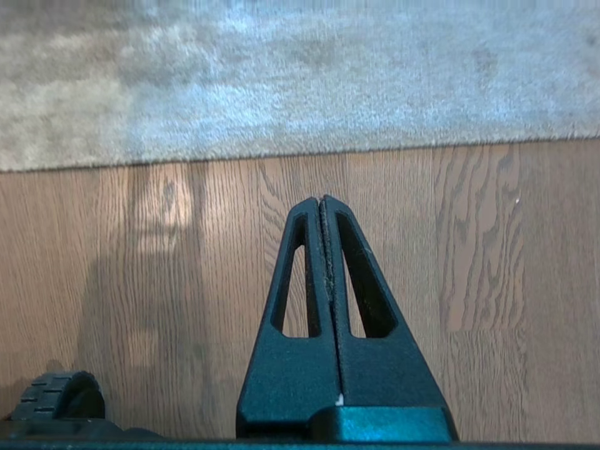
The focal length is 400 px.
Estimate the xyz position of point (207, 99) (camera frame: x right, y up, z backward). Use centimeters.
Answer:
(-13.2, 17.8, -56.8)

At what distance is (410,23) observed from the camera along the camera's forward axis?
568mm

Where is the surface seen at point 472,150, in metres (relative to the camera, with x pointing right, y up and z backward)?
(0.243, 0.105, -0.578)

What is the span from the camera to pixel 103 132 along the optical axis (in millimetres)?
565

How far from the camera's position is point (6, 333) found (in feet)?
1.911

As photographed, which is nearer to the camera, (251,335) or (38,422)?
(38,422)

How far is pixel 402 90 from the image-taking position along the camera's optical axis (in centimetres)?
57.0

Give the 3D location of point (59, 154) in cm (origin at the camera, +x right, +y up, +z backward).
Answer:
(-34.5, 10.1, -56.4)

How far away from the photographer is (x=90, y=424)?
406 mm

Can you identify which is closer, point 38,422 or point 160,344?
point 38,422

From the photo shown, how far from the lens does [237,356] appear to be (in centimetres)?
58.2

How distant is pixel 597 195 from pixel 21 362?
2.873ft

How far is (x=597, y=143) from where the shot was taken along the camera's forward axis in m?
0.583

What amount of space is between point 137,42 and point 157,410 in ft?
1.751

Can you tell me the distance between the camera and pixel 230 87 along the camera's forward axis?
22.34 inches

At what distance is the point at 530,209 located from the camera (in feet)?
1.911

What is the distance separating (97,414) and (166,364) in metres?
0.112

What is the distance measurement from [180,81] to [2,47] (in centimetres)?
26.1

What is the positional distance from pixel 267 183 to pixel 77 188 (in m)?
0.278

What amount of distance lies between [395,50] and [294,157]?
205mm
